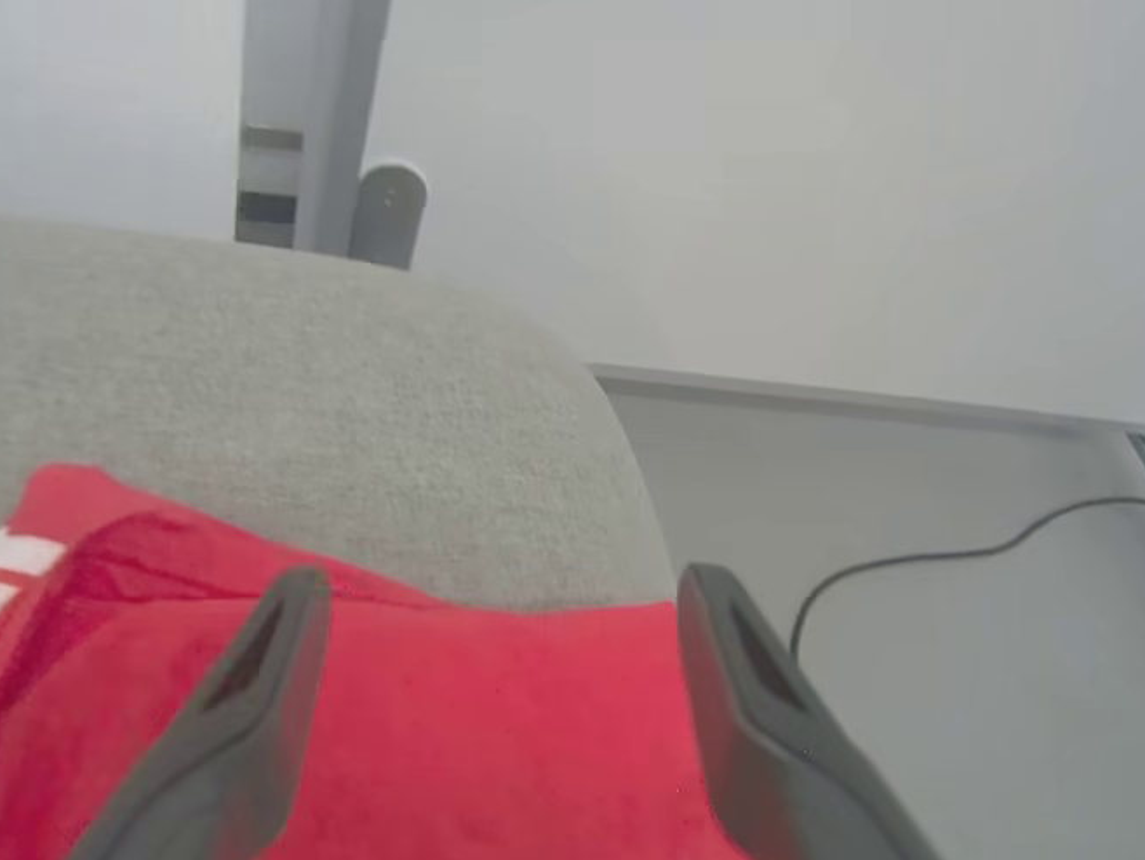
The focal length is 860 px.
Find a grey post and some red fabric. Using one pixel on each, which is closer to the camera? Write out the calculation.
Grey post: at (315, 26), depth ~ 43.5 cm
Red fabric: at (498, 845), depth ~ 20.1 cm
Compare the depths: 20.1 < 43.5
Closer: red fabric
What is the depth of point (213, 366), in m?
0.316
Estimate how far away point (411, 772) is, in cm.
20.3
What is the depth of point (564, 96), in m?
0.508
